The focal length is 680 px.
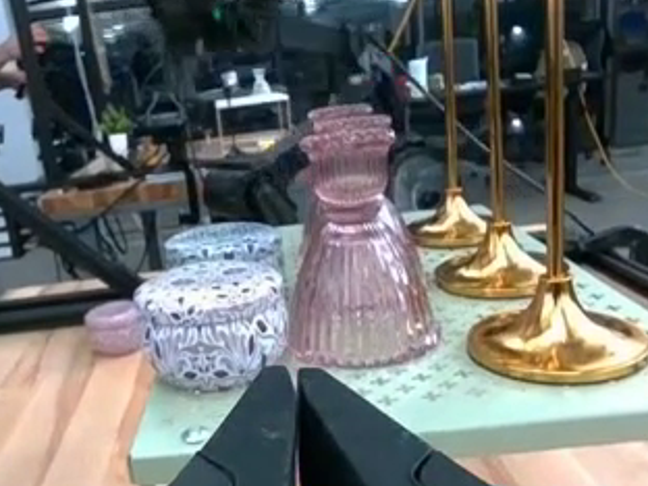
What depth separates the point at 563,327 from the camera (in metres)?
0.265

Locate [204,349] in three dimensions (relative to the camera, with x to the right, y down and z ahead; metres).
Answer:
(-0.046, 0.041, 0.256)

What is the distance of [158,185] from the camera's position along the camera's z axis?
170.6 centimetres

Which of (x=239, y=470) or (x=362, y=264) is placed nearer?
(x=239, y=470)

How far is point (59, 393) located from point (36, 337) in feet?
0.544

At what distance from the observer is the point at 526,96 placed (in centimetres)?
457.0

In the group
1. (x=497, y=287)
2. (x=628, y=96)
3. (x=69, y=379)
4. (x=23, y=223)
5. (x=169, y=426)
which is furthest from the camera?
(x=628, y=96)

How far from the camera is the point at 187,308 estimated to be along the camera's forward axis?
9.97 inches

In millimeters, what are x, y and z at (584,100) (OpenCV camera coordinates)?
(1784, -976, 5009)

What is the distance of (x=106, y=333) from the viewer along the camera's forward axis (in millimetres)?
638

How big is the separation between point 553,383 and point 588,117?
520.5cm

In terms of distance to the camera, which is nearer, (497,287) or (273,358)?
(273,358)

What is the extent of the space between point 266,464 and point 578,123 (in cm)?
532.0

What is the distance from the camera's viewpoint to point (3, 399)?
0.566m

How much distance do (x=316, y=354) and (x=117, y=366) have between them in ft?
1.314

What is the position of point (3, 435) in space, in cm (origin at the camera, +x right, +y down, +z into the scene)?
(-25.6, 15.3, 50.4)

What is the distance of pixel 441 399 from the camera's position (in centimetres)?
24.7

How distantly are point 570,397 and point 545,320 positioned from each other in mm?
35

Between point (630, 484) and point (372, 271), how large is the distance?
24.5cm

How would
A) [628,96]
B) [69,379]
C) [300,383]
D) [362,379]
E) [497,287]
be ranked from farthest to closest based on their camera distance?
[628,96] > [69,379] > [497,287] > [362,379] > [300,383]

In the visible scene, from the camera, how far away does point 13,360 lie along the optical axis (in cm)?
64.8

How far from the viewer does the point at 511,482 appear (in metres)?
0.412

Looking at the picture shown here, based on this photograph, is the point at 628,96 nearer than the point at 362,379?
No
